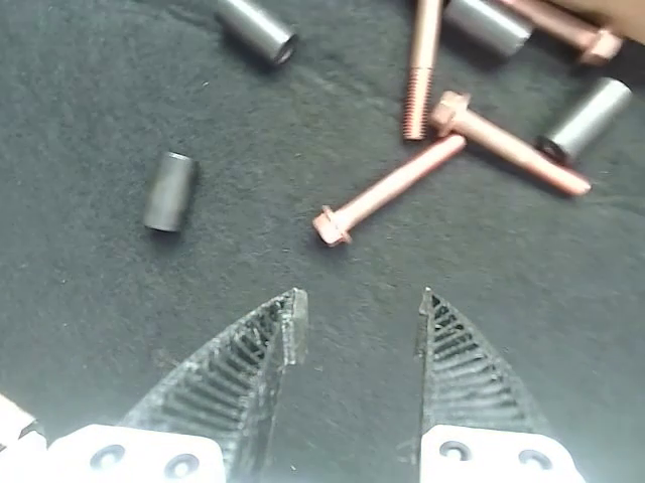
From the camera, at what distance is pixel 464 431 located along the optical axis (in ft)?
0.260

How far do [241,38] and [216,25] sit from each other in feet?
0.080

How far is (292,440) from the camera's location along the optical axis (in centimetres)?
22.4

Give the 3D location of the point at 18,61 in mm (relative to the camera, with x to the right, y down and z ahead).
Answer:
(-160, -92, 245)

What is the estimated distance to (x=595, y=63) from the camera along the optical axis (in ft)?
0.628

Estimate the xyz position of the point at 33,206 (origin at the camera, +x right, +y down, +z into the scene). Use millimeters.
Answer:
(-150, -15, 243)

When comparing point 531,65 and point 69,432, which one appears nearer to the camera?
point 531,65

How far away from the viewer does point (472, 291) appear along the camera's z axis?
211mm

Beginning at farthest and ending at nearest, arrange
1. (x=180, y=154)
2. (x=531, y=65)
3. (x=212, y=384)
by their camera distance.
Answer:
(x=180, y=154), (x=531, y=65), (x=212, y=384)

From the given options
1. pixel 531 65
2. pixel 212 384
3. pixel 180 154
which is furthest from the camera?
pixel 180 154

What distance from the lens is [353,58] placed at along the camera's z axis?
22.3 cm

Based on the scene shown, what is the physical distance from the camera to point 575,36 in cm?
18.6

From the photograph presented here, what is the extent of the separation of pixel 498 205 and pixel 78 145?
0.694 feet

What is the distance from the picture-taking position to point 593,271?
204 mm

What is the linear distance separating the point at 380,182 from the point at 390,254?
0.035 metres

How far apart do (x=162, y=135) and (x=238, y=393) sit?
17.6cm

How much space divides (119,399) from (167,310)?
2.06 inches

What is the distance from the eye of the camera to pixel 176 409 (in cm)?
8.7

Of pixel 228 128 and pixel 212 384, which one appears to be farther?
pixel 228 128

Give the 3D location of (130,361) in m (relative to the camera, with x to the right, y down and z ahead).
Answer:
(-0.095, 0.064, 0.232)

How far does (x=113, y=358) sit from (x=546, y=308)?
0.689ft

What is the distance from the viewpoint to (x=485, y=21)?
0.601 ft
